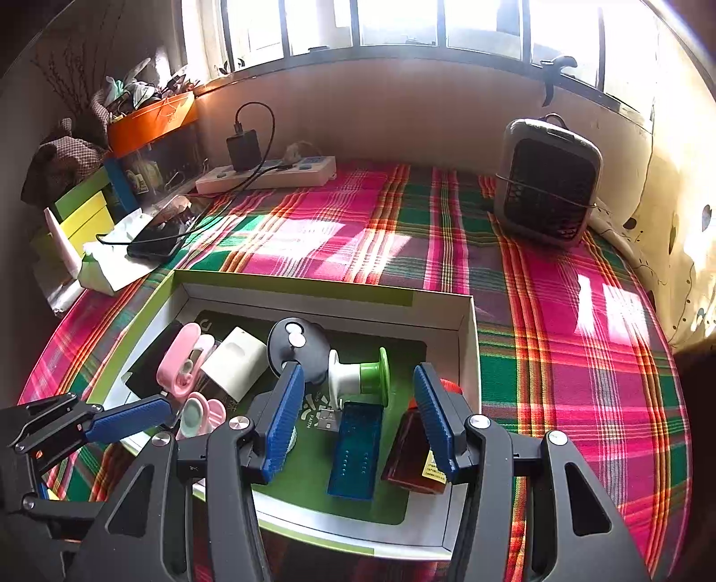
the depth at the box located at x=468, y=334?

That's 158 millimetres.

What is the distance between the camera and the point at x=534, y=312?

Depth: 195 millimetres.

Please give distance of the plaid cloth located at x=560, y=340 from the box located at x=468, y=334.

About 96 millimetres, straight-line.

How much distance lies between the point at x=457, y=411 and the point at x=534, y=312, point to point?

163 millimetres

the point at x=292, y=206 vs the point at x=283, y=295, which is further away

The point at x=292, y=206 is farther.

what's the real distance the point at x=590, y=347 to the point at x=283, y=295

Around 253 millimetres.

